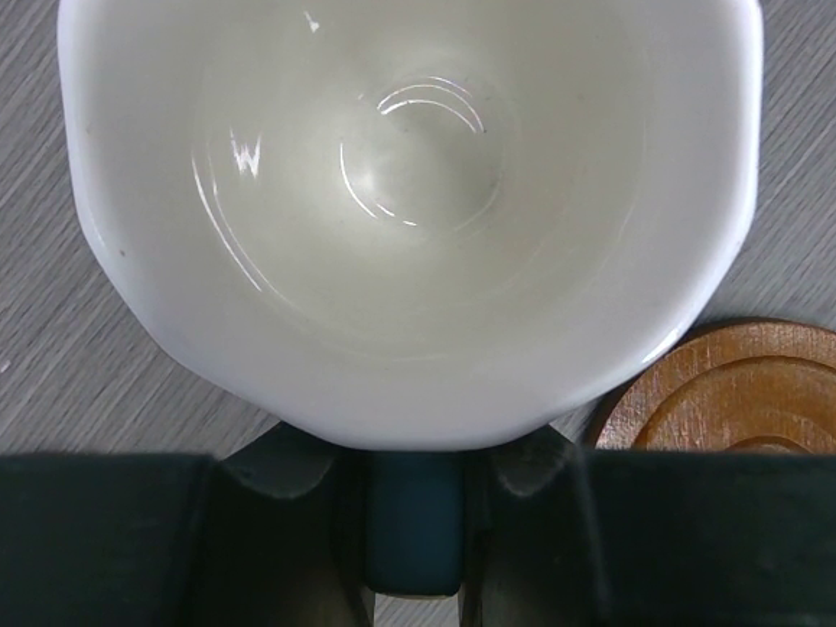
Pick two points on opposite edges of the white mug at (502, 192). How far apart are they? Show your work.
Physical span ≈ 8.5 cm
Endpoints: (74, 192), (754, 192)
Apparent span = 754 - 74 = 680 px
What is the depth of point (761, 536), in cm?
3.1
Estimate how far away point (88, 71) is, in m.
0.076
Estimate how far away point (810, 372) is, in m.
0.183
